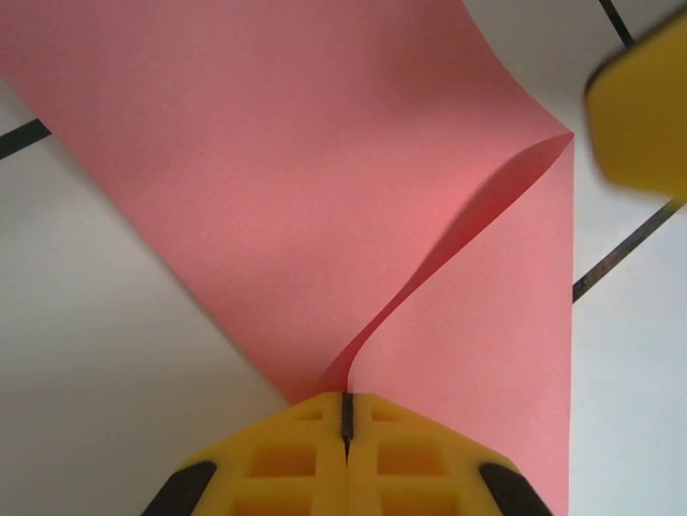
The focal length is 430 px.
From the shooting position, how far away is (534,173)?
112 mm

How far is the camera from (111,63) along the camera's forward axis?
0.087 metres

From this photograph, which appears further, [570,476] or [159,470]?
[570,476]

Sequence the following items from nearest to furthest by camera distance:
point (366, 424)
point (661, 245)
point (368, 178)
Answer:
1. point (366, 424)
2. point (368, 178)
3. point (661, 245)

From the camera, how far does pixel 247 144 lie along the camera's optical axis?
94 mm

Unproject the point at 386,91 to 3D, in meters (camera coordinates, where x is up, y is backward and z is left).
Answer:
(0.041, -0.103, -0.011)

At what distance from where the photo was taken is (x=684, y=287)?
0.124 metres

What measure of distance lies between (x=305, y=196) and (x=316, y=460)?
54mm

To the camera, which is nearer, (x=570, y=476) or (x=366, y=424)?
(x=366, y=424)

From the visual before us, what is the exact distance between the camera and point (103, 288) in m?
0.086

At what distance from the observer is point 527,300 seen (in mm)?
108

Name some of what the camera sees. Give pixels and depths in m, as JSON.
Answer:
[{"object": "paper", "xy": [323, 160], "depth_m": 0.098}]

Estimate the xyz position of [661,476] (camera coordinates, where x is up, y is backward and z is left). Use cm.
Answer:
(-6.0, -11.8, -9.0)

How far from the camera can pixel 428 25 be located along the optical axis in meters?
0.107

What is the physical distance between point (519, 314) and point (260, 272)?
0.065 metres

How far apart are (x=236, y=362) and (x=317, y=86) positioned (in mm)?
65

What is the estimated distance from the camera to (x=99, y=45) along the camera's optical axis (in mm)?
87

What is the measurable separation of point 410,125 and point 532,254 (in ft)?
0.150
